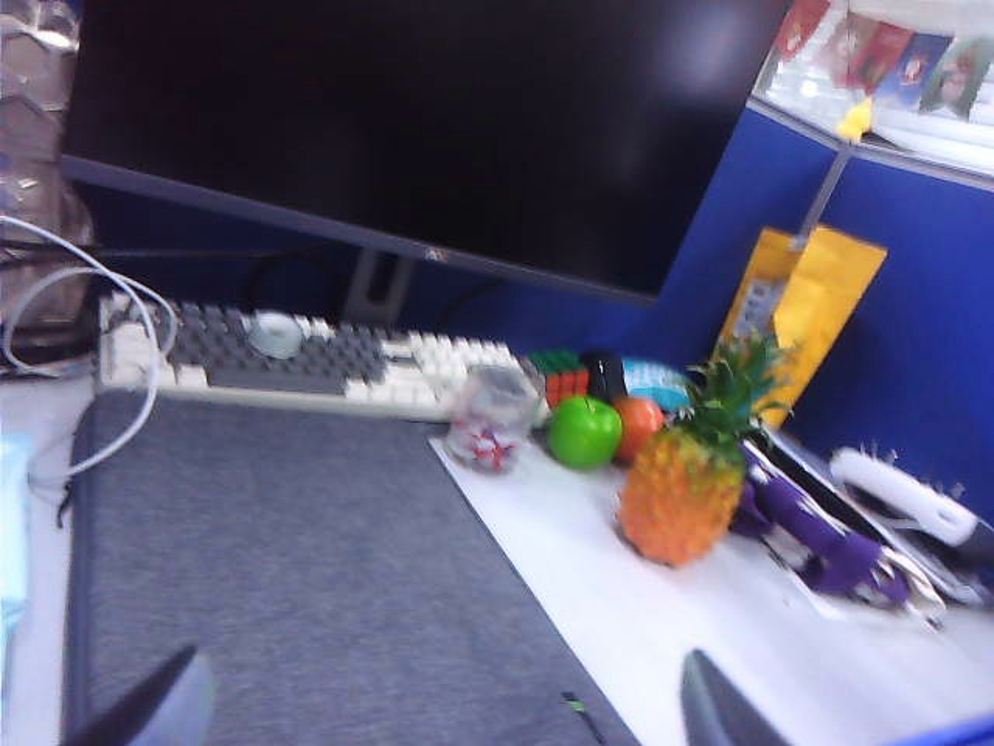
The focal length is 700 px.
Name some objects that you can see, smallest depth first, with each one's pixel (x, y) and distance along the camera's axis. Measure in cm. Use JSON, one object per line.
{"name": "dark gray desk mat", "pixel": [337, 586], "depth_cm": 43.2}
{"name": "white cable", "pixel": [107, 451], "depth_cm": 44.6}
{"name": "orange pineapple", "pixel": [681, 493], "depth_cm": 61.1}
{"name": "clear glass cup", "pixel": [496, 407], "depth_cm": 65.5}
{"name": "computer keyboard", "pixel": [344, 367], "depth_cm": 68.6}
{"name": "black computer monitor", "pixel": [578, 143], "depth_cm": 69.5}
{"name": "green apple", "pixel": [584, 432], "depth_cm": 73.7}
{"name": "red apple", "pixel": [640, 417], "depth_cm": 79.7}
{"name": "rubik's cube", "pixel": [564, 375], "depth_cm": 80.3}
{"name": "yellow bag", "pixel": [806, 296], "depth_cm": 96.3}

